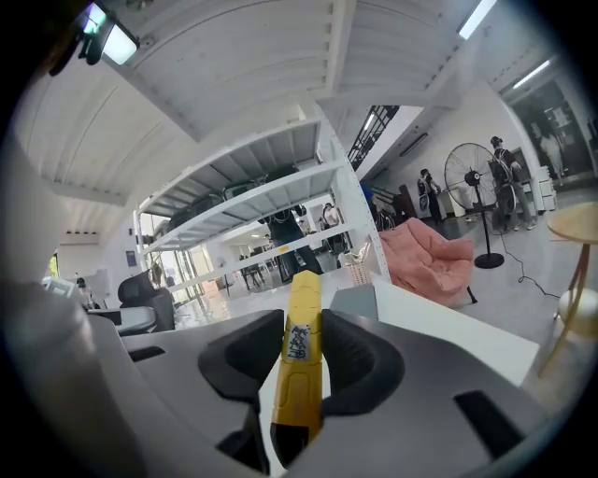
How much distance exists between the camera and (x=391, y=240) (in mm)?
1320

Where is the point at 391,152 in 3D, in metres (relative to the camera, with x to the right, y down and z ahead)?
(2.884, -2.809, 3.655)

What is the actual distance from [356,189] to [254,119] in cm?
177.9

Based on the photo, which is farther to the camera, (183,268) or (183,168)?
(183,268)

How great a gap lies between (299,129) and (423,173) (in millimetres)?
4427

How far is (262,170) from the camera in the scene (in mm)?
1450

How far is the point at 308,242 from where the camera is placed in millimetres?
925

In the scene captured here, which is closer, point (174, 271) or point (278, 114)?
point (278, 114)

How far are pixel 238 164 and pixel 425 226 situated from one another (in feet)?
6.727

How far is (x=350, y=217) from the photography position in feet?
4.595

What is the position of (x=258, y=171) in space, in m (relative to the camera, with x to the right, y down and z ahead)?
(-0.486, -0.770, 1.452)

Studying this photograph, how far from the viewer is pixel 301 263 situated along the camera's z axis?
188.7 centimetres

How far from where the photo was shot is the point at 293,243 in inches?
36.20

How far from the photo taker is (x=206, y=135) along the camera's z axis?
149.2 centimetres

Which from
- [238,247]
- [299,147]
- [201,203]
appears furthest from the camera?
[238,247]

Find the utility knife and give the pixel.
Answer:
(302, 365)

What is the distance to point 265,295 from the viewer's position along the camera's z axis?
4.733 ft

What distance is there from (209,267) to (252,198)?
6913 mm
